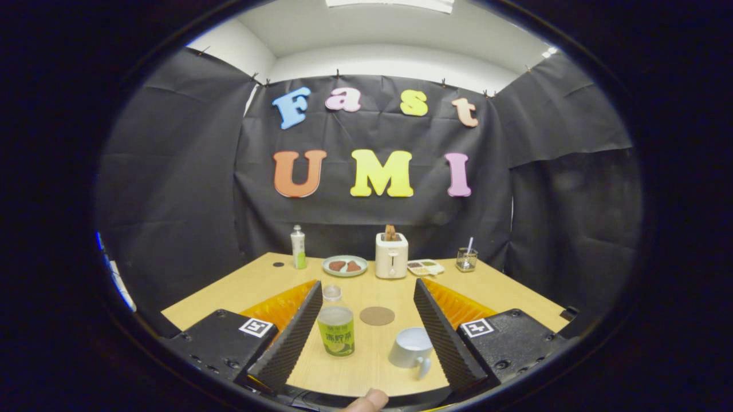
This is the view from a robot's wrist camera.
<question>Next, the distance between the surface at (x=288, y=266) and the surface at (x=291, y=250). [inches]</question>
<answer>approximately 9.3 inches</answer>
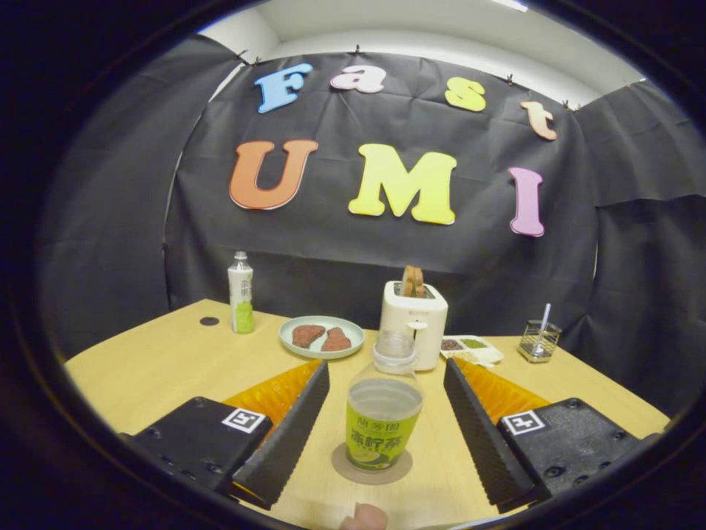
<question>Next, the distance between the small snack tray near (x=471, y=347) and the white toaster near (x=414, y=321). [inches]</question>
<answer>approximately 9.3 inches</answer>
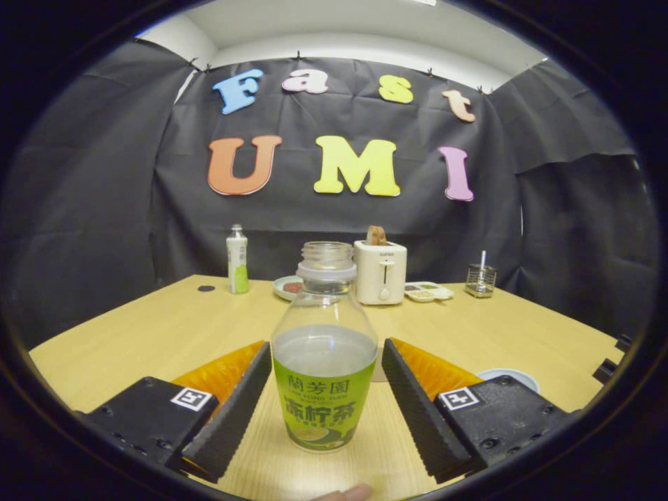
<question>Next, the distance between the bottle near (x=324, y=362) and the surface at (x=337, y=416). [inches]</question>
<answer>approximately 2.2 inches</answer>
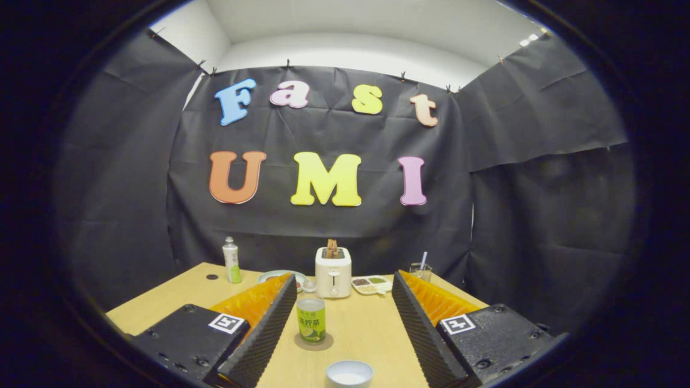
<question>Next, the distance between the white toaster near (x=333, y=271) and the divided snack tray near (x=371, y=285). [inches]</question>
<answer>approximately 8.2 inches</answer>
